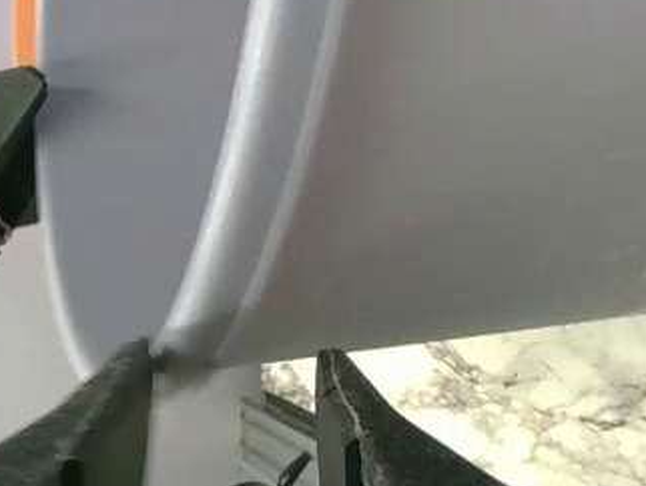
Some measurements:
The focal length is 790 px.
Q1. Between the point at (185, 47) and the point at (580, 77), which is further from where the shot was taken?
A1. point at (185, 47)

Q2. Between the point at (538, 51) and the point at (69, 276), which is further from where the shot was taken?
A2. point at (69, 276)

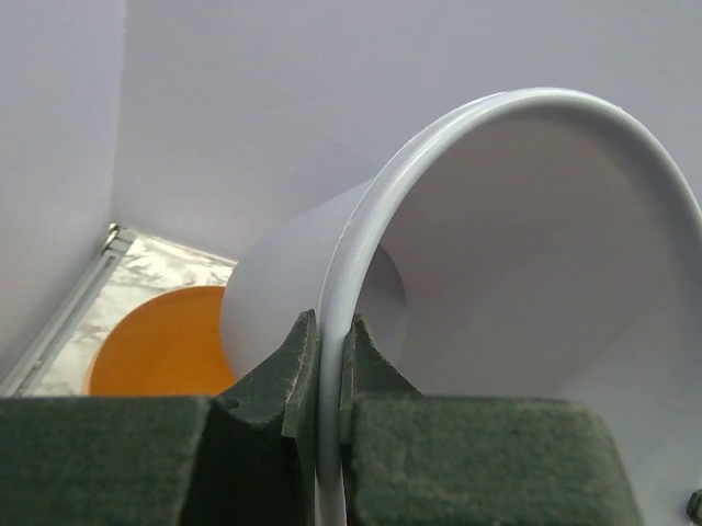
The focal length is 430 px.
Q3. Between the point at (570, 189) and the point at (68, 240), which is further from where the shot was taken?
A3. point at (68, 240)

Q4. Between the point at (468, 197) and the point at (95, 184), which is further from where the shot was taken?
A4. point at (95, 184)

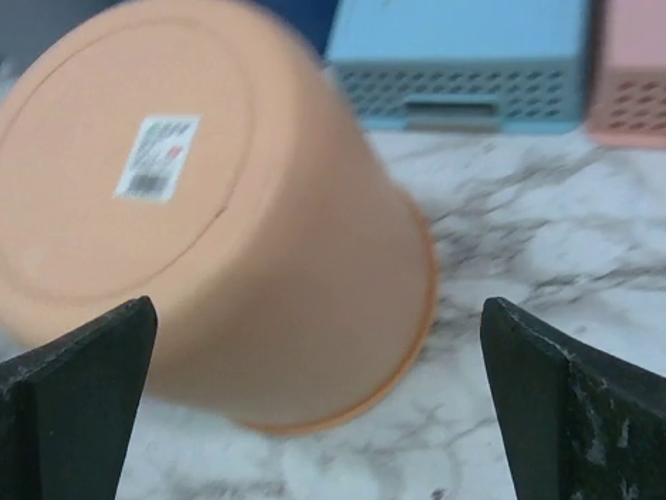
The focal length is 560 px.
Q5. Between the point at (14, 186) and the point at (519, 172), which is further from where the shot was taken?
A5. point at (519, 172)

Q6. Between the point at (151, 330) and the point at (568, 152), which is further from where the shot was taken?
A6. point at (568, 152)

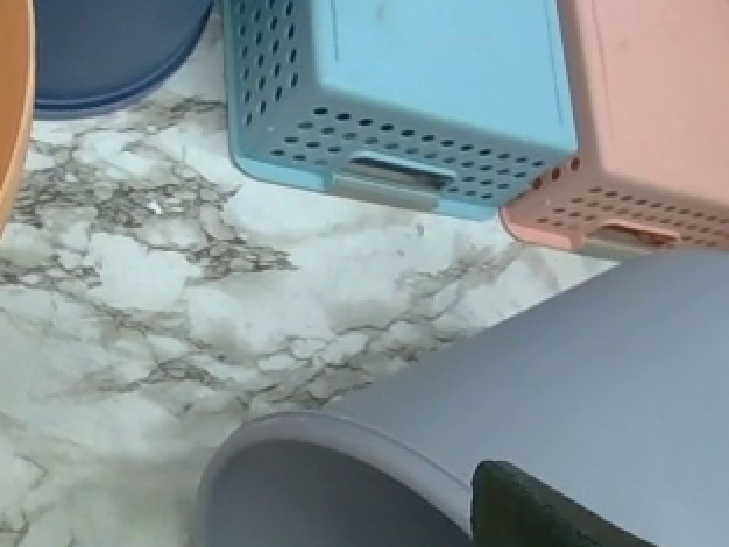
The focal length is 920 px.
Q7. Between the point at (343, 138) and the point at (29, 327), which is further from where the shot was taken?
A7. point at (343, 138)

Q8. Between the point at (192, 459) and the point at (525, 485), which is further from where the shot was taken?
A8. point at (192, 459)

